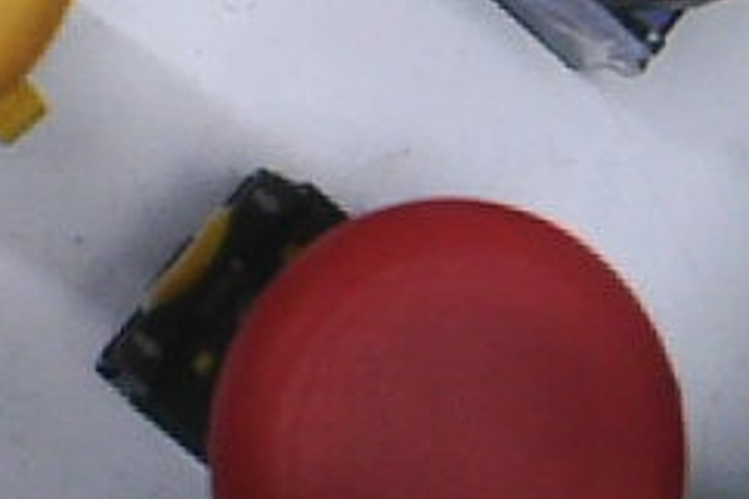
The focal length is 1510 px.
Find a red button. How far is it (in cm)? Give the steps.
Pixel: (444, 447)
Edges: (208, 455), (682, 455)
Apparent span = 682 - 208 = 474 px
True span: about 3.7 cm
Depth = focal length * true span / apparent span = 1510 * 3.7 / 474 = 11.8 cm
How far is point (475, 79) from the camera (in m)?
0.20
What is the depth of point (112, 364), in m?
0.15
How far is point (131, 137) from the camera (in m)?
0.19
